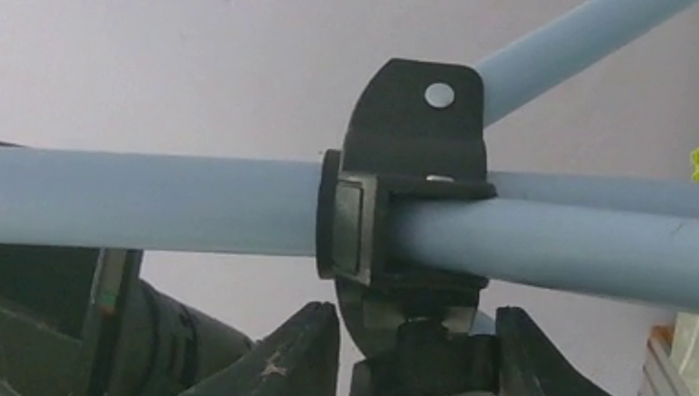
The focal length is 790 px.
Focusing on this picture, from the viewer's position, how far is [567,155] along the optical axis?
70.0 centimetres

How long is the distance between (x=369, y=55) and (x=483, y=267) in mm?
579

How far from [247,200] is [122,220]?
2.4 cm

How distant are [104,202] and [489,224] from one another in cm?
7.1

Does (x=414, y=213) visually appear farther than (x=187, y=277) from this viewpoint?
No

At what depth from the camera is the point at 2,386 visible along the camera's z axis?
0.19m

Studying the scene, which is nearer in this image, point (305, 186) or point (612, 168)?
point (305, 186)

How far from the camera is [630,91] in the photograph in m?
0.68

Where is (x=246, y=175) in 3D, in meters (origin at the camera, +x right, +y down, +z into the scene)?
(-0.018, -0.004, 0.148)

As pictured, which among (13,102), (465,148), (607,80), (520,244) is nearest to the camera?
(520,244)

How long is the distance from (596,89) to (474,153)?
0.58 metres

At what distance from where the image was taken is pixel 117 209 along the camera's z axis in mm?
149

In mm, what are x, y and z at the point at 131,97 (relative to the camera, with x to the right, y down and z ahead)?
(-187, -88, 717)

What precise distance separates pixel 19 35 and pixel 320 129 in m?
0.27

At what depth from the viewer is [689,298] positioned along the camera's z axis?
107 mm

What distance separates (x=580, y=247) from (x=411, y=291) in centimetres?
3.2

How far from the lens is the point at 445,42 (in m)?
0.68

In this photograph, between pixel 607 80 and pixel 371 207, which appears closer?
pixel 371 207

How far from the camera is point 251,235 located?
14.7 centimetres

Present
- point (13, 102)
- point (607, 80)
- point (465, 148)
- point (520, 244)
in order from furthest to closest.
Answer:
point (13, 102) → point (607, 80) → point (465, 148) → point (520, 244)

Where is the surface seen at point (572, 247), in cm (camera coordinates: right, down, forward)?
(3.3, 0.7, 11.4)

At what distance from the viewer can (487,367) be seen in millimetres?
135

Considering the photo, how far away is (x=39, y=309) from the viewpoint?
19.8 centimetres
